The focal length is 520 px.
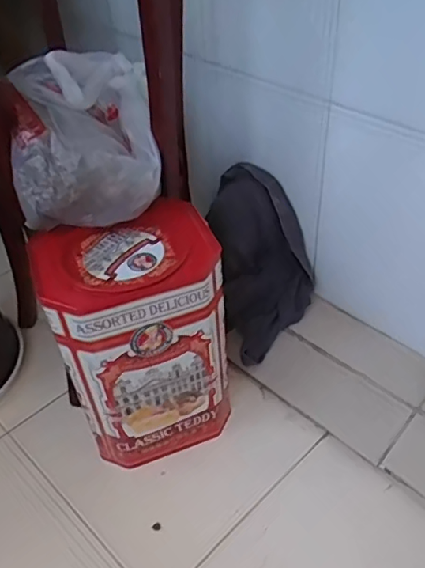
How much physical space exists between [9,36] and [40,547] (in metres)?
0.810

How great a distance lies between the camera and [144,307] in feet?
1.587

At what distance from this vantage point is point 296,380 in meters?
0.685

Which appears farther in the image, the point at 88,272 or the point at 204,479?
the point at 204,479

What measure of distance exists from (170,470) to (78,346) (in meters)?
0.230

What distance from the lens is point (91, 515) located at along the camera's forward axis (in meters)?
0.589

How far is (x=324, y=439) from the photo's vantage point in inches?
25.46

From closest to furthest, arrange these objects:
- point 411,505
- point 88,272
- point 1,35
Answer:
point 88,272 < point 411,505 < point 1,35

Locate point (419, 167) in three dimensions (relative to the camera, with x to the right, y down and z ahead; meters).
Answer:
(0.221, -0.124, 0.556)

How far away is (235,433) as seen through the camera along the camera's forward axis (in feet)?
2.195

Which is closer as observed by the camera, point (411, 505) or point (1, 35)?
point (411, 505)

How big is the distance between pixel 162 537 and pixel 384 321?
406 millimetres

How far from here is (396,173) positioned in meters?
0.585

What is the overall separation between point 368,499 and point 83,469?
13.42 inches

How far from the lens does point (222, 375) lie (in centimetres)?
60.8

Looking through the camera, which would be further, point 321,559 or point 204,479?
point 204,479

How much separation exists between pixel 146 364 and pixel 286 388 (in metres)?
0.240

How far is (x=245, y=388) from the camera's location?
0.713m

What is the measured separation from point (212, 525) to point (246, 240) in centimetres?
36.4

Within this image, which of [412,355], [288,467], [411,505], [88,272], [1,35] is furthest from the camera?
[1,35]

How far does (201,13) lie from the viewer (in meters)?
0.676

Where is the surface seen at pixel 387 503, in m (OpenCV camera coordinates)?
(0.199, 0.250, 0.571)

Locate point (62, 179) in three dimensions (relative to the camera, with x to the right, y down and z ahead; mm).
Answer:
(-138, -96, 499)
